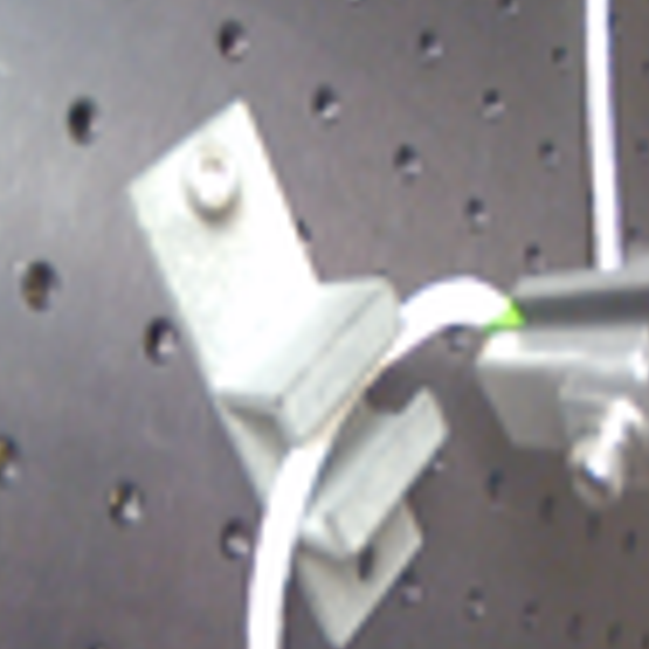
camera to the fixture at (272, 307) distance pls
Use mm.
around 149 millimetres
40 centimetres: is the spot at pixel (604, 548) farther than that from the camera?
no
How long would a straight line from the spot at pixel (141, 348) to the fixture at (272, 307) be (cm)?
around 2.8 centimetres
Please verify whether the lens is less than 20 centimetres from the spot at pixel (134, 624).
yes
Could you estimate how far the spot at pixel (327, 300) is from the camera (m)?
around 0.142 metres
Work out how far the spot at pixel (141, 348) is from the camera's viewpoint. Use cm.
around 13.6 centimetres
